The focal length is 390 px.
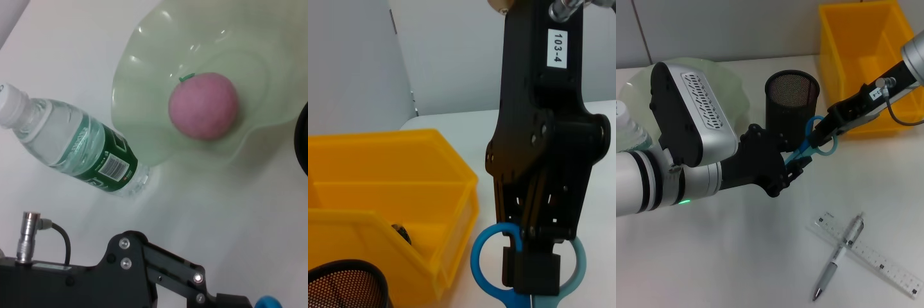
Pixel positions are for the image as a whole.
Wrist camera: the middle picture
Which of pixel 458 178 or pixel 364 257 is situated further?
pixel 458 178

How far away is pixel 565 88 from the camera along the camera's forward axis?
0.664ft

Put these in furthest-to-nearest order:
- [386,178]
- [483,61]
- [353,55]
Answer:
1. [483,61]
2. [353,55]
3. [386,178]

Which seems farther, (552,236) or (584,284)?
(584,284)

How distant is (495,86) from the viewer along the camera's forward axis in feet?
2.523

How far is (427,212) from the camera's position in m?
0.442

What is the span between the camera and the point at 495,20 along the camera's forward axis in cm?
70.9

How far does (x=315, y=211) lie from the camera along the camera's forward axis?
0.304 meters

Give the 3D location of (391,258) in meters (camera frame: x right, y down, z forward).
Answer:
(-0.057, 0.084, 0.311)

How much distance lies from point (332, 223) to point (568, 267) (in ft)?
0.698

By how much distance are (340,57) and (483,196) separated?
0.982 feet

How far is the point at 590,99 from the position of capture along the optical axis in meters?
0.760

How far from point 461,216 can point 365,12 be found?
430mm

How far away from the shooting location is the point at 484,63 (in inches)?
29.51

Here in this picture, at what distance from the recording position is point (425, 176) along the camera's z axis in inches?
16.58

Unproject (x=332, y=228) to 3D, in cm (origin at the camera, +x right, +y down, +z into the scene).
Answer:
(-10.6, 6.1, 31.4)

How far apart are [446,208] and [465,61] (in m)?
0.403

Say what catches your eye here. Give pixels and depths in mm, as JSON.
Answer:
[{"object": "pen holder", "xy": [333, 285], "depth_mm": 275}]
